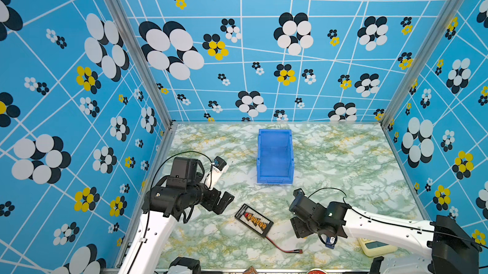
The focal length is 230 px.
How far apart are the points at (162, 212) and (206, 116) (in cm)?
83.0
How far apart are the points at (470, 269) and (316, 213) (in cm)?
31.8
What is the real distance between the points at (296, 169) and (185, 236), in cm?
54.0
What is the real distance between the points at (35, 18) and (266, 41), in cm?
69.7
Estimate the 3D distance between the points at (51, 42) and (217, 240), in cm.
77.9
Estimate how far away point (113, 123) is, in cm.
83.3
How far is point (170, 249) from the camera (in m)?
0.83
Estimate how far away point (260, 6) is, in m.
0.83
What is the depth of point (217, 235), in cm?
85.7
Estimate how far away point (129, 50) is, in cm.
91.1
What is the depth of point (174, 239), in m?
0.85
